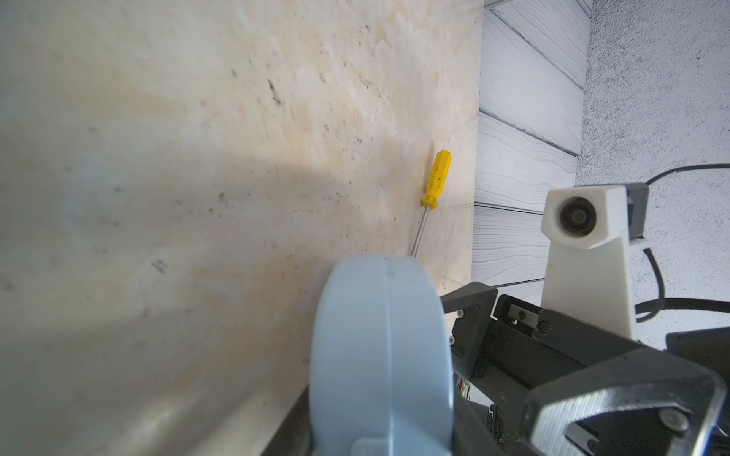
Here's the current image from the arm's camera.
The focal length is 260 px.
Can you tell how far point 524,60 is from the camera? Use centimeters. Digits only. 56.2
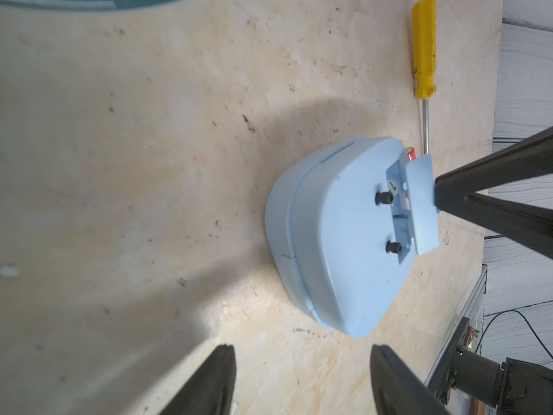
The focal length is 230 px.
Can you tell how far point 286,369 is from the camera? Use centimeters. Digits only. 13.4
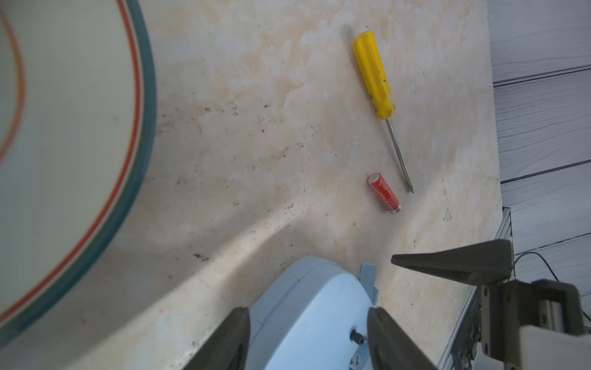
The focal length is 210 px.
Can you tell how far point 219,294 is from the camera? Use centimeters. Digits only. 11.9
